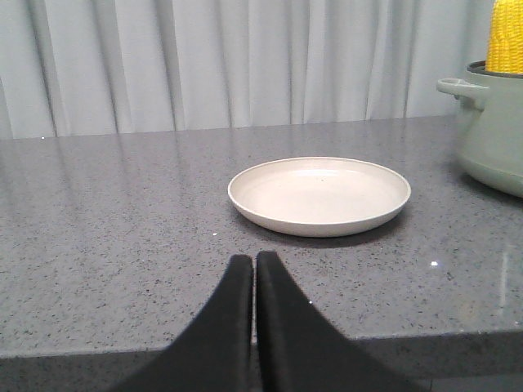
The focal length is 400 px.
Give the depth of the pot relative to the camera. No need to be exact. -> 43 centimetres
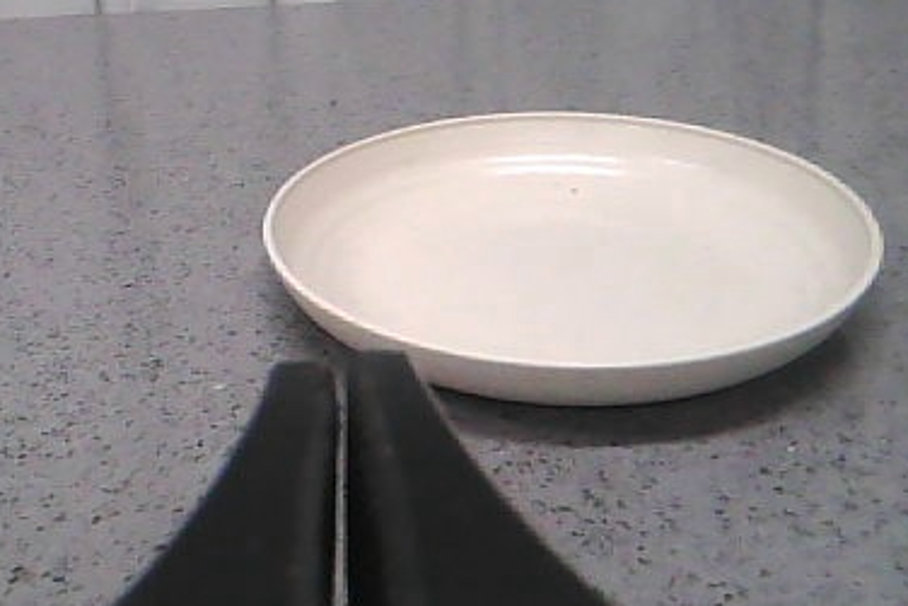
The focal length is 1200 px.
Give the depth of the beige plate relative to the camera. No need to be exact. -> 41 centimetres
